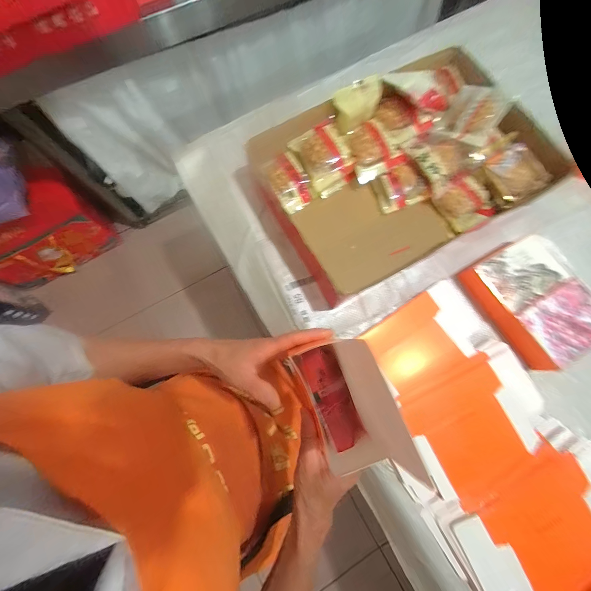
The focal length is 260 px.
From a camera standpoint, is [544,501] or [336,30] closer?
[544,501]

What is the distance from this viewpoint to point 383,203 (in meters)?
0.499

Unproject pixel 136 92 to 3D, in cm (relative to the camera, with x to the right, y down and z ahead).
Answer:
(-47.9, -61.1, 77.0)

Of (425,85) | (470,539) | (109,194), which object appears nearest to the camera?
(470,539)

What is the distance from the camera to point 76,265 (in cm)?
116.4

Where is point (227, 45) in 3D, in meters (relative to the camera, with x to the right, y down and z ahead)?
(-0.210, -0.766, 0.785)

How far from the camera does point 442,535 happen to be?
0.369 m

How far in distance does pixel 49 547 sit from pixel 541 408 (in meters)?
0.596

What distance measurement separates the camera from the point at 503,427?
0.390 meters

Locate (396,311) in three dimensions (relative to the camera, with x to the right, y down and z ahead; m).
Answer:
(0.177, 0.028, 0.448)

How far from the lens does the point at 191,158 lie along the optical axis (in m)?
0.548

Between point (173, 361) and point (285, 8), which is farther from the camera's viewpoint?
point (285, 8)

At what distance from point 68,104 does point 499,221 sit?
111.0 centimetres

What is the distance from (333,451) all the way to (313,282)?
295 mm

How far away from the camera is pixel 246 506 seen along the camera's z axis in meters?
0.331

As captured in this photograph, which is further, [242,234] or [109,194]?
[109,194]

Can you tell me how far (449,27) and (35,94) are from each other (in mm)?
1051

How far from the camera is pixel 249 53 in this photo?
831 millimetres

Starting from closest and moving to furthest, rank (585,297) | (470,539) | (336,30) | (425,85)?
(470,539) < (585,297) < (425,85) < (336,30)

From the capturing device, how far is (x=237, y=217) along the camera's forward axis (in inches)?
20.34

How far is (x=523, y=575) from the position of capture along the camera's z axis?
0.336 metres

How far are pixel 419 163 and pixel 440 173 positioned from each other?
0.136 ft

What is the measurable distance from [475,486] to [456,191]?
0.489m
